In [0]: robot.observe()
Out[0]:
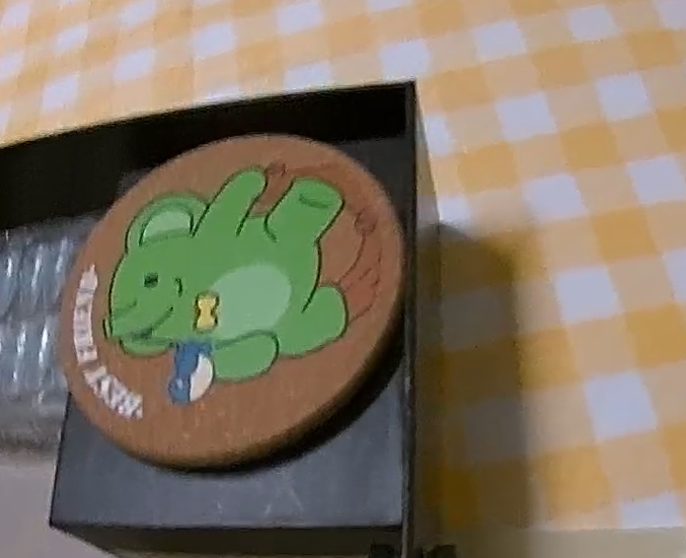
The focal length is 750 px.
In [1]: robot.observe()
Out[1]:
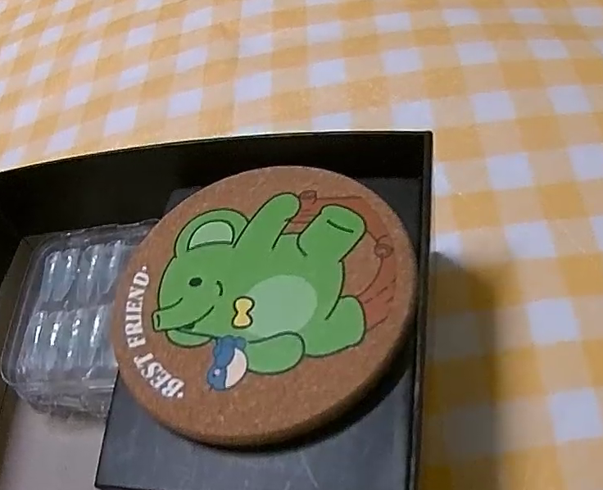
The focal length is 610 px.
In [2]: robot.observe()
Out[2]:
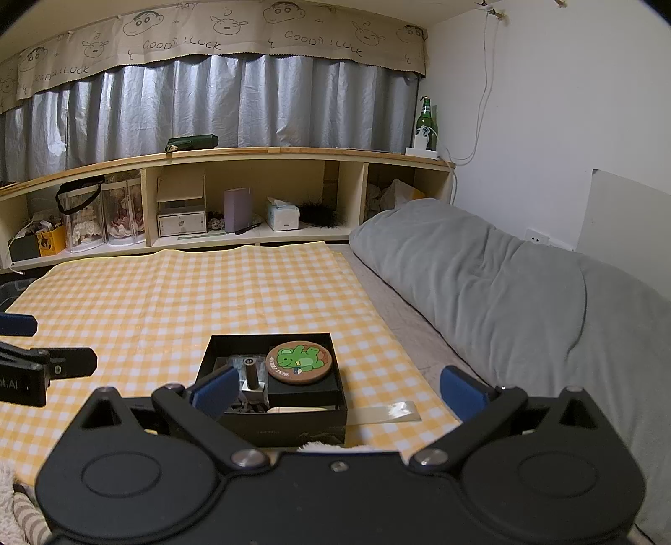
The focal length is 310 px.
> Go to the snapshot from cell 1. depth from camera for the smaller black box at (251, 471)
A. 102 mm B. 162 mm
B.
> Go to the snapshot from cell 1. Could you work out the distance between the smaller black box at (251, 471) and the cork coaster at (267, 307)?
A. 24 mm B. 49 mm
B.
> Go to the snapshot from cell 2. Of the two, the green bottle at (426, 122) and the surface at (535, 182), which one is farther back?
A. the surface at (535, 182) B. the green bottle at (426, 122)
B.
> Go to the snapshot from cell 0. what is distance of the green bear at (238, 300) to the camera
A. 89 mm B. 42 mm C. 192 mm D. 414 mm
C.
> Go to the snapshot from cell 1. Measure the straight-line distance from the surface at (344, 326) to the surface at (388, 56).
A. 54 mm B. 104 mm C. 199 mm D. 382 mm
C.
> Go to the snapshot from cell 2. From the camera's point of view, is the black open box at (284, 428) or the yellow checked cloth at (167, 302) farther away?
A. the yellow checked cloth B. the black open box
A.
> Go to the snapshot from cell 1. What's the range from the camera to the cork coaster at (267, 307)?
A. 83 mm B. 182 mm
B.
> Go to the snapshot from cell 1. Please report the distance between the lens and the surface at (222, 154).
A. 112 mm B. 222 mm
B.
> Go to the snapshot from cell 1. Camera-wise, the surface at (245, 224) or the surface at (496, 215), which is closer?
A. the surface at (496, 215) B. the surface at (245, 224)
B.
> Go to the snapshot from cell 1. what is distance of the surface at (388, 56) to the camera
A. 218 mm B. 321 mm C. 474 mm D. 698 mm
B.
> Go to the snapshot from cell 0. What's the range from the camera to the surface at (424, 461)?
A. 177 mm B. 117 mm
A.
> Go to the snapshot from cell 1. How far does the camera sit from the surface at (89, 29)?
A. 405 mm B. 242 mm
A.
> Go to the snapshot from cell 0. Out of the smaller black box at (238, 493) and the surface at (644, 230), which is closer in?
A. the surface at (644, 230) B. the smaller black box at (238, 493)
B.
